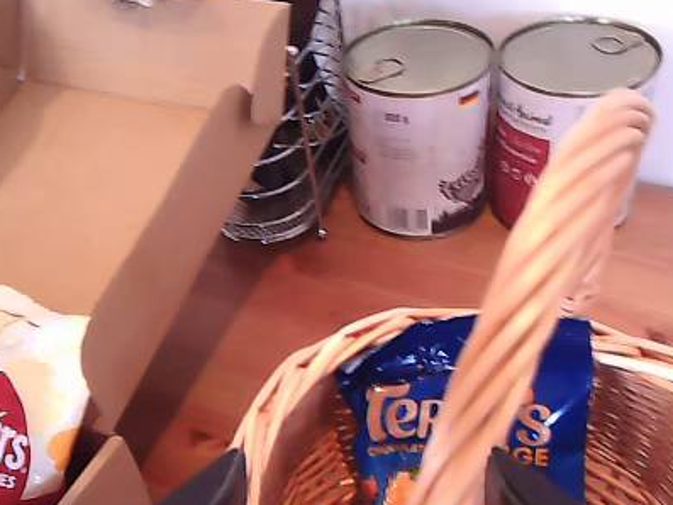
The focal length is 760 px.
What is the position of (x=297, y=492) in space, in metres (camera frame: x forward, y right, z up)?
(0.332, -0.017, -0.106)

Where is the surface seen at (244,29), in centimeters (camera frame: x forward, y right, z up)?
(44.5, -5.1, 12.5)

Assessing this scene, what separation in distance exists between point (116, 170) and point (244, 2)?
0.121 m

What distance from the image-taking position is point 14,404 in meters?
0.348

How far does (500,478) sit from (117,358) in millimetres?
272

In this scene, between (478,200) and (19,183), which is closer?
(19,183)

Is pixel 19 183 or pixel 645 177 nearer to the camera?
pixel 19 183

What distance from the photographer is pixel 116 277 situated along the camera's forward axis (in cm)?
34.8

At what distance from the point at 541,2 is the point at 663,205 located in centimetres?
16.8

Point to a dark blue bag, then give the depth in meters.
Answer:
(548, 394), 0.293 meters

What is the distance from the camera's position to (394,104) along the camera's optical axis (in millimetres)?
486

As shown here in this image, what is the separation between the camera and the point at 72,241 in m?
0.434

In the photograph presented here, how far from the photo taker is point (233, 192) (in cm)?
42.4

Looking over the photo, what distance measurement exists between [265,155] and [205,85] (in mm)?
63

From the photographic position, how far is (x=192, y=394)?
459mm

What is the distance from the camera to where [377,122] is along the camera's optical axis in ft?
1.646

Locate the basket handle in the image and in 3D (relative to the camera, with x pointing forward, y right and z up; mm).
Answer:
[529, 292], at (165, 42, -9)

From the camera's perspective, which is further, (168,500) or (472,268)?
(472,268)

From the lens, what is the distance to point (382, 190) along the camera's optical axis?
1.766ft
